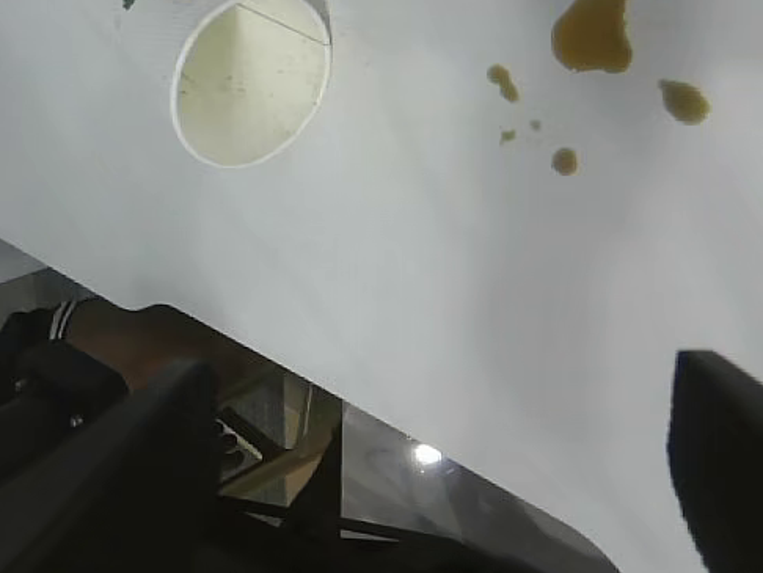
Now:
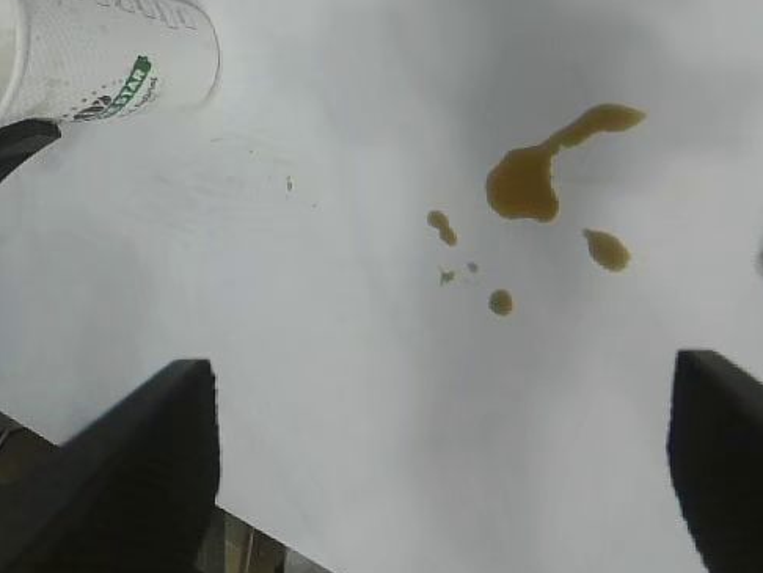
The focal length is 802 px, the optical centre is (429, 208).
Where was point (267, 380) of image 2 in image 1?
[324, 245]
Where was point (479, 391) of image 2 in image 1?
[540, 254]
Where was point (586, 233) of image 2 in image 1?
[662, 83]
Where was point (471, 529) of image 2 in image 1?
[530, 390]
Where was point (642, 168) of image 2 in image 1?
[729, 9]
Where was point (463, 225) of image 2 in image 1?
[526, 80]
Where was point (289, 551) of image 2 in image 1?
[347, 408]
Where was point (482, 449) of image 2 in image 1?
[543, 312]
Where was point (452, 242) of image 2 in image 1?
[514, 98]
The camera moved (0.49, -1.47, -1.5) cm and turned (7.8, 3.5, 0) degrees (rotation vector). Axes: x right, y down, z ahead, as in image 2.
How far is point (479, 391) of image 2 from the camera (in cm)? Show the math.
In image 1: (540, 254)
Lens distortion: small
Without the rotation = (540, 254) rotated by (-7.8, -3.5, 0) degrees = (492, 364)
Shift in y = 364 - 391 = -27 px
Pixels from centre = 364 - 208 = 156 px
Depth = (focal length * move down - pixels from centre * move ahead) / shift = (802 * (-1.47) - 156 * (-1.5)) / (-27) = (-1178.94 - (-234)) / (-27) = -944.94 / (-27) = 35.0 cm
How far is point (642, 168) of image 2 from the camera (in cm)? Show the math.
In image 1: (729, 9)
Lens distortion: small
Without the rotation = (729, 9) rotated by (-7.8, -3.5, 0) degrees = (668, 125)
Shift in y = 125 - 168 = -43 px
Pixels from centre = 125 - 208 = -83 px
Depth = (focal length * move down - pixels from centre * move ahead) / shift = (802 * (-1.47) - (-83) * (-1.5)) / (-43) = (-1178.94 - 124.5) / (-43) = -1303.44 / (-43) = 30.3 cm
